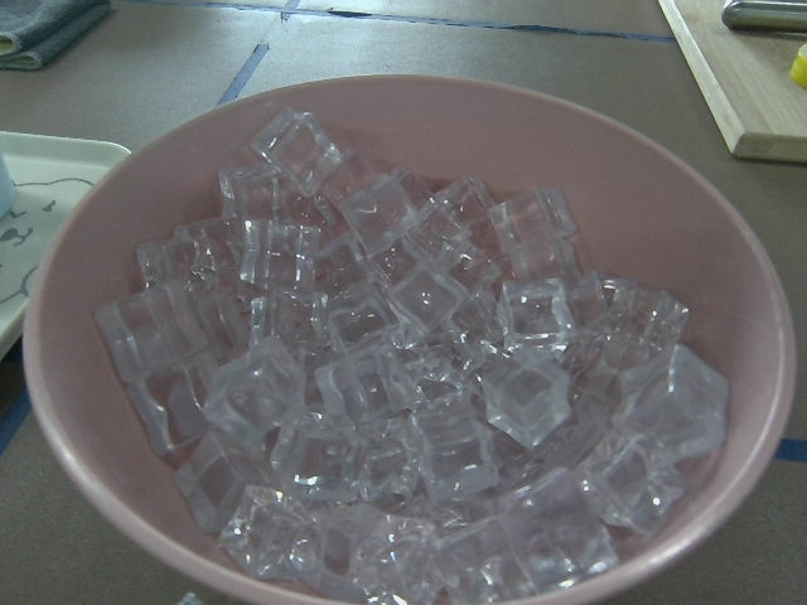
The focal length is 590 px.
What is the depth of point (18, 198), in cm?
32.6
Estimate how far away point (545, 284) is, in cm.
22.3
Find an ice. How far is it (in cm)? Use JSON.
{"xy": [293, 141], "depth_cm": 23.1}
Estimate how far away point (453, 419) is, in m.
0.19
